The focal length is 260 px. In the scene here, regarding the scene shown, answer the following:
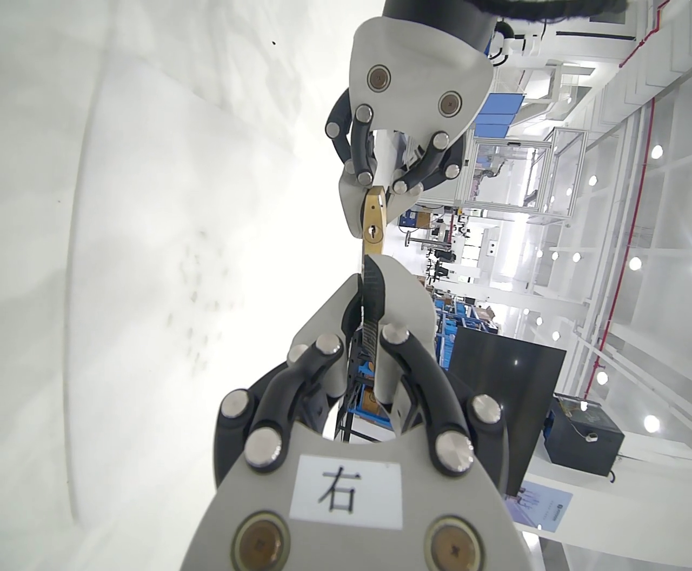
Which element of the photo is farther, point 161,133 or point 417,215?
point 417,215

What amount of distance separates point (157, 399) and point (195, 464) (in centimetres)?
9.2

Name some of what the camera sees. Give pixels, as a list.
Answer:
- keyhole [372, 233]
- thin key [363, 265]

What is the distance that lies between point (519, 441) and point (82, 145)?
2.765 meters

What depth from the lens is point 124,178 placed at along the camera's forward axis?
0.451 ft

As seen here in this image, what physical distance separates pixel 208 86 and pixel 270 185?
9.1 centimetres

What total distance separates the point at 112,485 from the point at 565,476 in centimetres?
384.5

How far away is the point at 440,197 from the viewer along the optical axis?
3.027 m

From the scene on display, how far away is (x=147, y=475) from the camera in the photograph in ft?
0.590

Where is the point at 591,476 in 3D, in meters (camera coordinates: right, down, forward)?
(2.594, 2.135, 2.442)

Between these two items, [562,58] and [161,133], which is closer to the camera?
[161,133]

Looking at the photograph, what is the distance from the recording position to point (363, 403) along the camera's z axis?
2882 mm

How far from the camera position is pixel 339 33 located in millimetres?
291

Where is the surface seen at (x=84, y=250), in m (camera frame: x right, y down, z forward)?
(-0.139, -0.013, 0.127)

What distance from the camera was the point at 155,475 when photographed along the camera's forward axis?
0.611ft

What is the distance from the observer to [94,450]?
14.4cm

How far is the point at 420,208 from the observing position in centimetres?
359.2

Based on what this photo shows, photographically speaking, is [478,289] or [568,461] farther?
[478,289]
